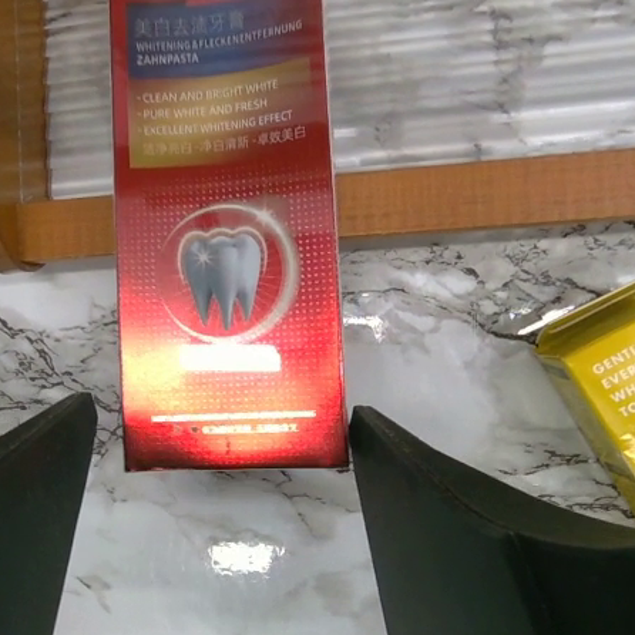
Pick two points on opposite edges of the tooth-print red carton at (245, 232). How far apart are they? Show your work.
Actual size ≈ 5.4 cm
Opposite edges: (117, 238), (334, 228)
Size in the image = √((334 − 117)² + (238 − 228)²) = 217 px
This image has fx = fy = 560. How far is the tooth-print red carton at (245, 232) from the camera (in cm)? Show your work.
Distance from the camera = focal length × actual size / size in the image = 560 × 5.4 / 217 = 13.9 cm
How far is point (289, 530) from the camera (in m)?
0.198
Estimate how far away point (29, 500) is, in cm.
10.9
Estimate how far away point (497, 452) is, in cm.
18.7
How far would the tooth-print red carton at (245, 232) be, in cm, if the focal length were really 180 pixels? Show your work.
Distance from the camera = focal length × actual size / size in the image = 180 × 5.4 / 217 = 4.5 cm
